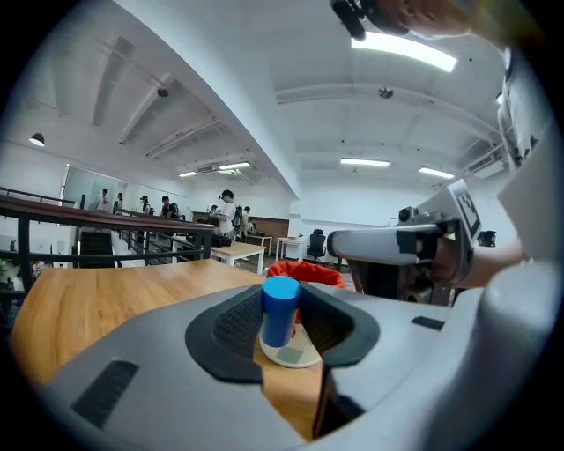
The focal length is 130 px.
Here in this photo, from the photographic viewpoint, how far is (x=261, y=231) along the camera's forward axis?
4779 mm

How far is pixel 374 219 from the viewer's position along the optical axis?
150.67 inches

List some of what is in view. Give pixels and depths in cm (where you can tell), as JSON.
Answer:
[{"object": "blue cylinder", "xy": [282, 310]}, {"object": "orange container", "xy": [309, 271], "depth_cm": 36.0}]

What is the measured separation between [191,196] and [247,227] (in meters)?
3.550

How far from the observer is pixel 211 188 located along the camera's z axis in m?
5.363

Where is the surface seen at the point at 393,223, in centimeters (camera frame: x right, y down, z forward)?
(373.3, 7.8, 356.6)

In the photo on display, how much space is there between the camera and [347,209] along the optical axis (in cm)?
408.8

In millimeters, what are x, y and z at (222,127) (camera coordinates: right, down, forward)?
(-1399, -2312, 2725)

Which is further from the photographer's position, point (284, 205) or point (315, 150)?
point (284, 205)

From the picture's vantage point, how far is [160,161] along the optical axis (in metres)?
4.053

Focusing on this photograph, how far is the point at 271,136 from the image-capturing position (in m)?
1.944

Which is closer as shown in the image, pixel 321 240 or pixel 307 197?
pixel 321 240

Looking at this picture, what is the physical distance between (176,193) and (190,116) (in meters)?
3.772

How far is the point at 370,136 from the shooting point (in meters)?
2.525

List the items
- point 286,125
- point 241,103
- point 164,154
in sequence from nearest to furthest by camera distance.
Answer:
1. point 241,103
2. point 286,125
3. point 164,154

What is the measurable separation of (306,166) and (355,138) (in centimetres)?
189.4

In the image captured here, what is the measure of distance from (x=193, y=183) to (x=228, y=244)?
5575 mm

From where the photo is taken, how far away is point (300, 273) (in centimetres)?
36.4
